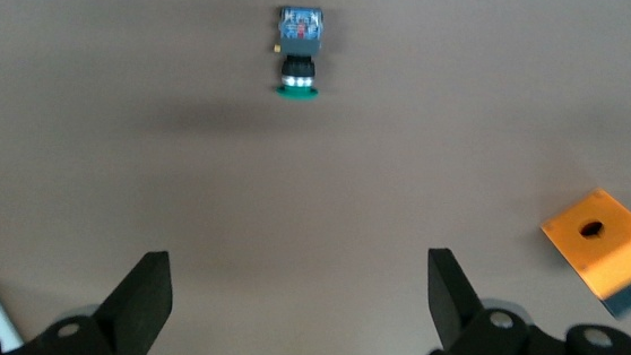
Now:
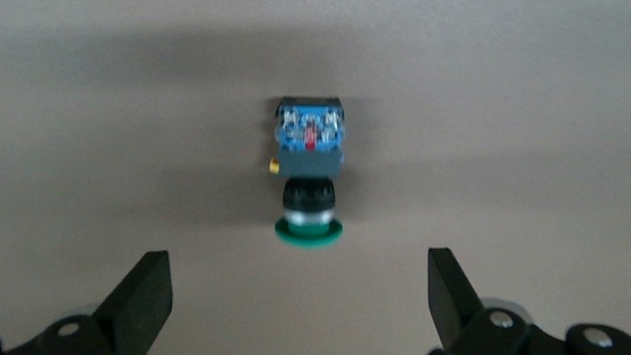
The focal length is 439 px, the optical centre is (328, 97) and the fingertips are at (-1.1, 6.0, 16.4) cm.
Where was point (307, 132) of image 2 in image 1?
[299, 26]
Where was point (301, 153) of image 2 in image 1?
[294, 39]
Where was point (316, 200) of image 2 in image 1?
[303, 69]
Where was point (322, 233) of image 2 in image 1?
[305, 92]
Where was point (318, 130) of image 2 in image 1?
[306, 25]
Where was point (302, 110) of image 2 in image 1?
[296, 11]
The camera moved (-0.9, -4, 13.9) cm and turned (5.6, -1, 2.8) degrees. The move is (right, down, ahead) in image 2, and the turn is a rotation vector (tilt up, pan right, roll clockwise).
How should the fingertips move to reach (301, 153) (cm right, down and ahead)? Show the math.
Same point in image 1: (294, 39)
Lens distortion: small
With the camera's turn undone = (294, 39) rotated by (-5.6, 1, -2.8) degrees = (300, 84)
Disparity in y = 84 − 153 = -69 px
Pixels from centre = 84 − 97 = -13 px
Depth = (focal length × move down − pixels from centre × move ahead) / disparity = (439 × (-4) − (-13) × 13.9) / (-69) = (-1756 − (-180.7)) / (-69) = -1575.3 / (-69) = 22.8 cm
Right of the camera = (x − centre x) × depth / focal length = (301 − 328) × 22.8 / 439 = -1.4 cm
Down from the camera = (y − centre y) × depth / focal length = (153 − 97) × 22.8 / 439 = 2.9 cm
Offset = (right, down, depth) − fingertips = (-1.4, 2.9, 22.8) − (-1.1, 6.0, 16.4) = (-0.3, -3.1, 6.4) cm
Between the fingers? no
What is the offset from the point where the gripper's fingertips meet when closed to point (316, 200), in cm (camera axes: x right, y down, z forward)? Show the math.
Same point in image 1: (303, 69)
Lens distortion: small
With the camera's turn undone = (303, 69) rotated by (-5.6, 1, -2.8) degrees = (310, 113)
Disparity in y = 113 − 200 = -87 px
Pixels from centre = 113 − 97 = 16 px
Depth = (focal length × move down − pixels from centre × move ahead) / disparity = (439 × (-4) − 16 × 13.9) / (-87) = (-1756 − 222.4) / (-87) = -1978.4 / (-87) = 22.7 cm
Right of the camera = (x − centre x) × depth / focal length = (316 − 328) × 22.7 / 439 = -0.6 cm
Down from the camera = (y − centre y) × depth / focal length = (200 − 97) × 22.7 / 439 = 5.3 cm
Offset = (right, down, depth) − fingertips = (-0.6, 5.3, 22.7) − (-1.1, 6.0, 16.4) = (0.5, -0.7, 6.3) cm
Between the fingers? no
